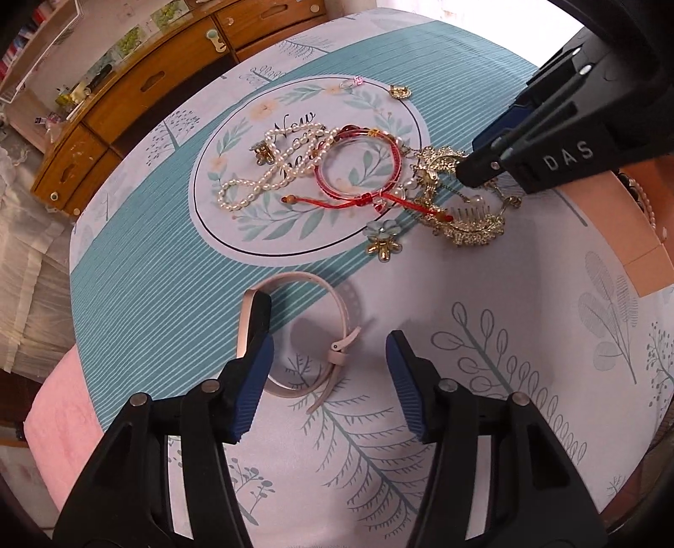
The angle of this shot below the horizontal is 71°.
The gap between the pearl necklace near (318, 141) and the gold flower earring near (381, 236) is 1.9 inches.
